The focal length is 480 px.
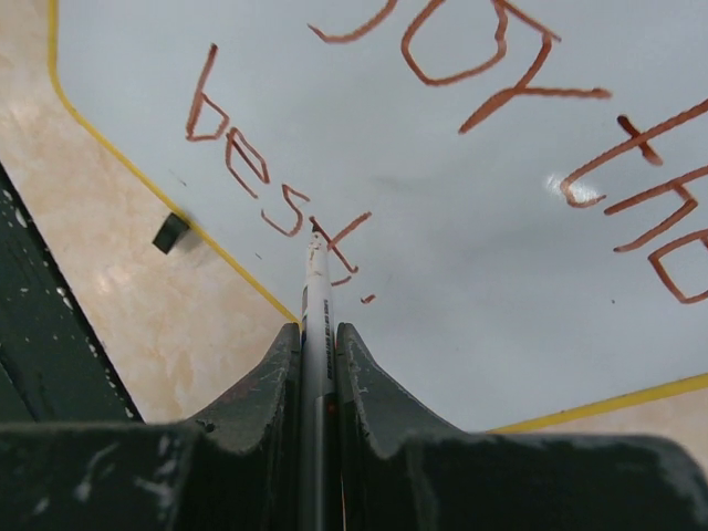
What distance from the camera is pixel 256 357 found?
0.34 metres

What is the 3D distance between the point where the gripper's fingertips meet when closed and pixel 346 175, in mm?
97

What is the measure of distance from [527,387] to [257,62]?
204 millimetres

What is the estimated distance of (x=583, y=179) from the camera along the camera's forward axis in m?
0.17

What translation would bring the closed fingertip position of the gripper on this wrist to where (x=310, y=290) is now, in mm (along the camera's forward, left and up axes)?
(6, 4, 14)

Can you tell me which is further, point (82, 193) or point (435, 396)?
point (82, 193)

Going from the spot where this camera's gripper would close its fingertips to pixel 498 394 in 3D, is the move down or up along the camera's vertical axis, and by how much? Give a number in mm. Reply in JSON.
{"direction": "down", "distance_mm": 48}

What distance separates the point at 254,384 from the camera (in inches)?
3.69

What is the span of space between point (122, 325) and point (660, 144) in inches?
12.97

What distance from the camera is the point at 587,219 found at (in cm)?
17.8

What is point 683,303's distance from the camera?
17.9 centimetres

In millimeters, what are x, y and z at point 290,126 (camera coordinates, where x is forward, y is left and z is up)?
(222, 30, 64)

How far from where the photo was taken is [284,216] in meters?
0.26

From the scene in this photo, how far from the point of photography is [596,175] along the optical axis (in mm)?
168

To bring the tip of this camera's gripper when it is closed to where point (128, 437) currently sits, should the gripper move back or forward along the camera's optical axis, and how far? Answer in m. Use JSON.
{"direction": "back", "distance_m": 0.116}

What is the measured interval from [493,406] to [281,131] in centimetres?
18.6

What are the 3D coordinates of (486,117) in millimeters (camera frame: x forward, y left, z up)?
(175, -48, 53)

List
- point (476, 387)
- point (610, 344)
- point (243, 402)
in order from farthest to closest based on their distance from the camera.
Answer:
point (476, 387) → point (610, 344) → point (243, 402)

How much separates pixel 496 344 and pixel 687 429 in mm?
240

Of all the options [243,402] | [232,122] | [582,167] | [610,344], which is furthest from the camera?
[232,122]

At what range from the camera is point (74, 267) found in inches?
13.00

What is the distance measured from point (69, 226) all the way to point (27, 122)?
7.7 centimetres

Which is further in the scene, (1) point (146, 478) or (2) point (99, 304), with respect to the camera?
(2) point (99, 304)

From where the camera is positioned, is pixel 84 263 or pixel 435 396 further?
pixel 84 263

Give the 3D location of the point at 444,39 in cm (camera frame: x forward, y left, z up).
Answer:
(16.6, -3.1, 7.8)

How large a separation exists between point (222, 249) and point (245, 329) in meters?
0.06

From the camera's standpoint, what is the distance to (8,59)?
1.048ft
